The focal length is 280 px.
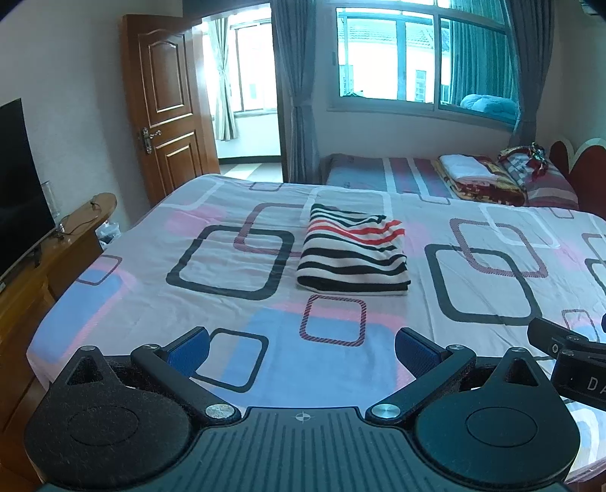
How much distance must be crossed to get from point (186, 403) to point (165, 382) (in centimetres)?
1.2

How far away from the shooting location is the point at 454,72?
254.2 cm

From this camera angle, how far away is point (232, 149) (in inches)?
140.29

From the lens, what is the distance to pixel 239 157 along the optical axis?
3.606 m

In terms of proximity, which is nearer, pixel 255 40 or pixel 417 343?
pixel 417 343

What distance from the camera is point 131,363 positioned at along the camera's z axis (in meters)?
0.082

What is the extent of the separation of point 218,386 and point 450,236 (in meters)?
0.662

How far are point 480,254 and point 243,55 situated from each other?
370.4 centimetres

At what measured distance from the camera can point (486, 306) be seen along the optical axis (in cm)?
50.1

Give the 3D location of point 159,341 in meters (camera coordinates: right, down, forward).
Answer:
(-0.264, 0.140, 0.460)

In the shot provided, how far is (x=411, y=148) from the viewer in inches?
80.51

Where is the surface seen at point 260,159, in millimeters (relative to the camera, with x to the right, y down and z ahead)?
(-581, -1402, 3596)

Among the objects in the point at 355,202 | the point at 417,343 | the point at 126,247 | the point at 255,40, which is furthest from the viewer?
the point at 255,40

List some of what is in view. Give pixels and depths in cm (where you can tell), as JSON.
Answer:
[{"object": "television", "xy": [19, 182]}, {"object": "patterned bed sheet", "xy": [227, 303], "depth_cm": 54.3}, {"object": "striped garment", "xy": [353, 252], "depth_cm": 57.7}, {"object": "open wooden door", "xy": [167, 110], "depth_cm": 169.5}, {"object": "wooden TV stand", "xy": [34, 273]}]

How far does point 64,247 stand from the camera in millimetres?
967

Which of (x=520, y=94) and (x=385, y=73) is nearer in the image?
(x=520, y=94)

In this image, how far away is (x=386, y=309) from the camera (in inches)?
20.58

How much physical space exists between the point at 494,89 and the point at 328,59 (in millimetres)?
2412
